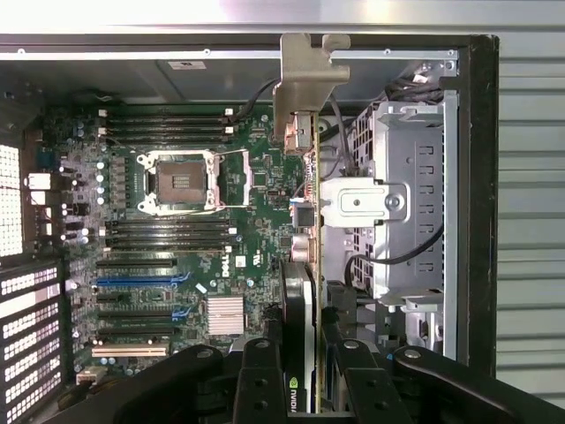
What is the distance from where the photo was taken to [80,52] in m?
0.258

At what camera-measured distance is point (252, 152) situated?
41.1 centimetres

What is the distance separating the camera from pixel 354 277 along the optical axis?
0.416 m

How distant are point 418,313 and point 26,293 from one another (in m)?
0.390

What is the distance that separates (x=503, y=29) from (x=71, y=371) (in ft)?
2.208

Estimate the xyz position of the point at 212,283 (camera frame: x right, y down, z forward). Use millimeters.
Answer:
(-82, 79, 413)

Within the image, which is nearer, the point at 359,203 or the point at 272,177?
the point at 359,203

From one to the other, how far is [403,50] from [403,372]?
9.88 inches

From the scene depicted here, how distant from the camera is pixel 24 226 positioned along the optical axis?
0.373 meters

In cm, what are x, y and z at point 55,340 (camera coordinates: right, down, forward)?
(-25.8, 14.1, 39.1)

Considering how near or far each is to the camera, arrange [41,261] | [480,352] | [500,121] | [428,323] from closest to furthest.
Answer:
[480,352]
[428,323]
[41,261]
[500,121]

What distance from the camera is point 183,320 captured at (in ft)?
1.361

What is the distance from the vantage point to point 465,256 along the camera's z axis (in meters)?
0.272

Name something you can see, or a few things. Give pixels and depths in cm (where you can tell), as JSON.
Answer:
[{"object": "gpu", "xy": [297, 308], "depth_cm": 13.6}, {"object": "finely ribbed silver heatsink", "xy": [223, 315], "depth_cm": 41.0}, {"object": "drive cage", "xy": [410, 203], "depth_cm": 33.8}, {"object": "dull silver bracket", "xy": [305, 79]}, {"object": "motherboard", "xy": [229, 238], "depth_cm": 41.1}]

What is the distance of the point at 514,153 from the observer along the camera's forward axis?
1.422 ft

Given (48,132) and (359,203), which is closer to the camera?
(359,203)

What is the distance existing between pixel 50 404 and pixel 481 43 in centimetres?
53.8

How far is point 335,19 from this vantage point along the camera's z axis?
426 millimetres
